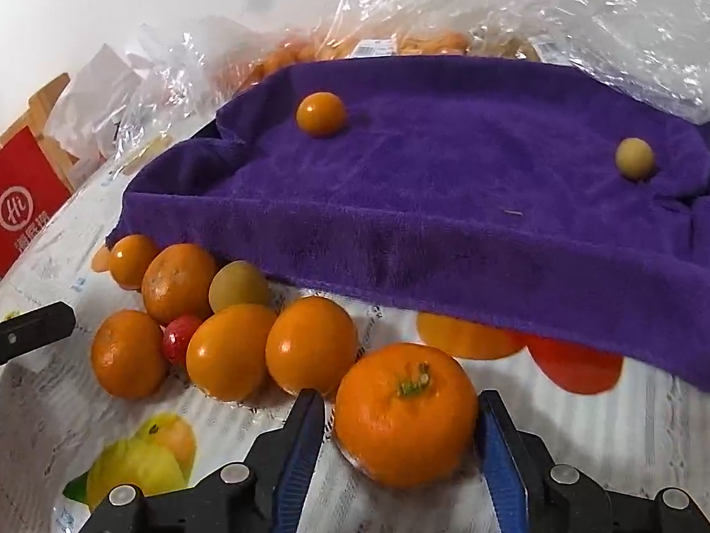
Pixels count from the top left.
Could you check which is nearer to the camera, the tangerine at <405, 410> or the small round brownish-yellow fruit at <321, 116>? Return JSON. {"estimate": "tangerine"}
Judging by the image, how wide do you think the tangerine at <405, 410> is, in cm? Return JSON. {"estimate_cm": 4.0}
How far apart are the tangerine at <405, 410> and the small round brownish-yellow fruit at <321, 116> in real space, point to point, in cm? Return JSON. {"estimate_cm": 21.9}
